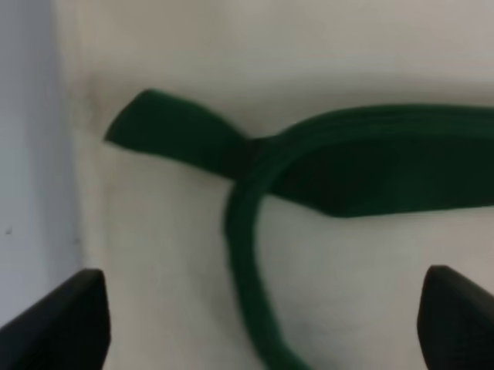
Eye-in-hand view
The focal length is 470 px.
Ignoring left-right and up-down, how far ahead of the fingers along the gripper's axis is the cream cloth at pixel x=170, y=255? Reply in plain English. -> To be level with the cream cloth at pixel x=170, y=255, the gripper must still advance 12.2 centimetres.
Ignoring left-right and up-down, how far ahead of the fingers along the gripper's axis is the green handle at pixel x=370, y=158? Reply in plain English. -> To be level with the green handle at pixel x=370, y=158, the gripper must still advance 12.5 centimetres.
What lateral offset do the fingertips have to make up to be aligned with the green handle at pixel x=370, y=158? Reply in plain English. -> To be in line with the green handle at pixel x=370, y=158, the fingertips should slide 5.9 centimetres to the right.
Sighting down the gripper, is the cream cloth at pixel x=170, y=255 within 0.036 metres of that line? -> nope
